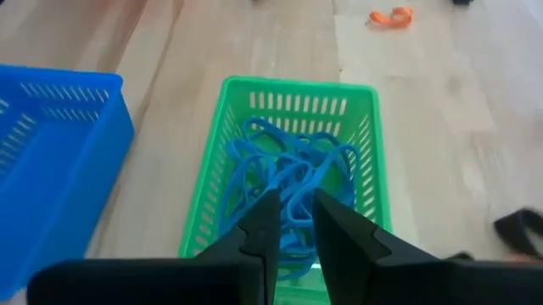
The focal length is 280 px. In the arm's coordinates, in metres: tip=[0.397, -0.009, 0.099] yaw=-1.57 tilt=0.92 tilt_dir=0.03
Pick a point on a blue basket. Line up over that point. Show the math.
Blue basket: at (66, 130)
Where the gripper would land: (293, 244)
Offset right in the image ≈ -0.201 m
Offset up in the image ≈ 0.106 m
Image right, in the arm's axes = (cos(yaw), sin(yaw)) = (cos(-1.57), sin(-1.57)) = (0.001, -1.000)
Image up, in the arm's axes = (-sin(yaw), cos(yaw)) = (1.000, 0.001)
Move = offset right × image right + offset up × image up = -0.201 × (0.001, -1.000) + 0.106 × (1.000, 0.001) = (0.106, 0.201) m
Target = tip + move = (0.397, -0.009) + (0.106, 0.201) = (0.503, 0.192) m
Length of the move = √(0.106² + 0.201²) = 0.227 m
Lined up to begin with (within 0.02 m)? 0.227 ≥ 0.02, so no
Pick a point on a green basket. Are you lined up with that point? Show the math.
Green basket: at (308, 107)
Where the gripper would land: (293, 244)
Offset right in the image ≈ 0.015 m
Offset up in the image ≈ 0.103 m
Image right, in the arm's axes = (cos(yaw), sin(yaw)) = (cos(-1.57), sin(-1.57)) = (0.001, -1.000)
Image up, in the arm's axes = (-sin(yaw), cos(yaw)) = (1.000, 0.001)
Move = offset right × image right + offset up × image up = 0.015 × (0.001, -1.000) + 0.103 × (1.000, 0.001) = (0.103, -0.015) m
Target = tip + move = (0.397, -0.009) + (0.103, -0.015) = (0.500, -0.024) m
Length of the move = √(0.103² + (-0.015)²) = 0.104 m
Lined up (within 0.02 m)? 0.104 ≥ 0.02, so no
